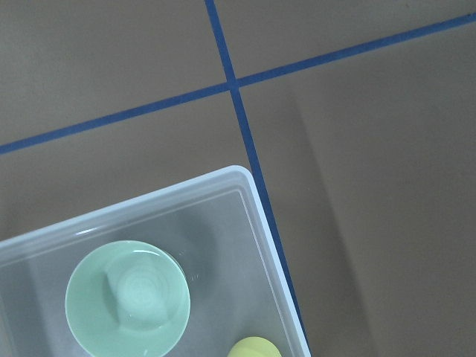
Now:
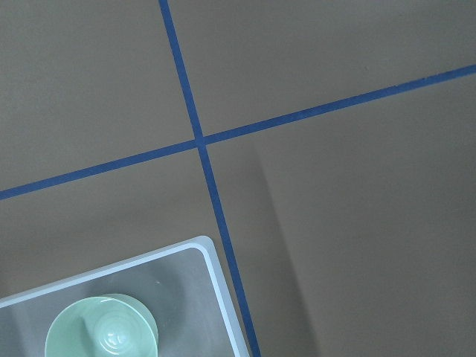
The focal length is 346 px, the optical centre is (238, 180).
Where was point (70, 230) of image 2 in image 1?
[94, 179]
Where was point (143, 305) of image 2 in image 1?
[172, 258]
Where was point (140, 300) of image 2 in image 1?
[168, 253]
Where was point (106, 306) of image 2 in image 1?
[131, 258]
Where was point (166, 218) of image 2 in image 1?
[196, 164]
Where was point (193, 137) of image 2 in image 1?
[224, 80]
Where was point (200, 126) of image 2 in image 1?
[232, 68]
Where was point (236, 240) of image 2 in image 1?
[271, 187]
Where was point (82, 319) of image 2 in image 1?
[105, 274]
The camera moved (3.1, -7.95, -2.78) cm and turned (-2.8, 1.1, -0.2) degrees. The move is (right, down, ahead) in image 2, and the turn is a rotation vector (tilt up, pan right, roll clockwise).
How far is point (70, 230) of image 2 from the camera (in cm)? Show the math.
Same point in image 1: (94, 179)
Lens distortion: small
Corrected for the turn = (94, 179) rotated by (2.8, -1.1, 0.2) degrees = (86, 161)
Parallax in y = 161 - 230 = -69 px
Pixels from centre = 161 - 180 = -19 px
Depth = (focal length * move down - pixels from centre * move ahead) / parallax = (346 * (-7.95) - (-19) * (-2.78)) / (-69) = (-2750.7 - 52.82) / (-69) = -2803.52 / (-69) = 40.6 cm
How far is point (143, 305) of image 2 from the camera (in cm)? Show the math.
Same point in image 1: (172, 258)
Lens distortion: small
Corrected for the turn = (172, 258) rotated by (2.8, -1.1, 0.2) degrees = (166, 240)
Parallax in y = 240 - 305 = -65 px
Pixels from centre = 240 - 180 = 60 px
Depth = (focal length * move down - pixels from centre * move ahead) / parallax = (346 * (-7.95) - 60 * (-2.78)) / (-65) = (-2750.7 - (-166.8)) / (-65) = -2583.9 / (-65) = 39.8 cm
